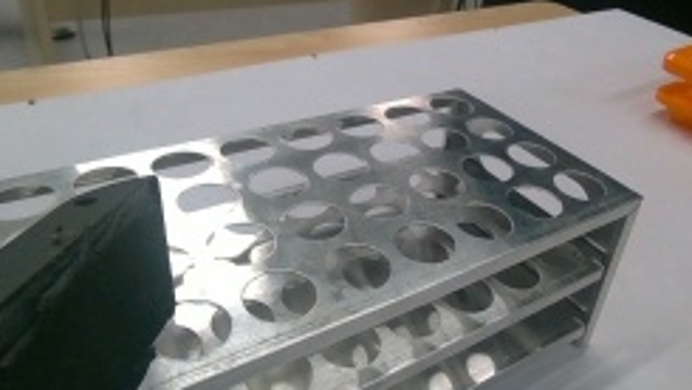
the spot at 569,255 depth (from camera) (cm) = 21.6
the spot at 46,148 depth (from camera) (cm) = 34.7
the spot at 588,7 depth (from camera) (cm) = 148.4
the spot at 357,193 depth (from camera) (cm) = 19.7
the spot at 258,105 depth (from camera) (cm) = 40.7
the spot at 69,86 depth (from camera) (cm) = 45.9
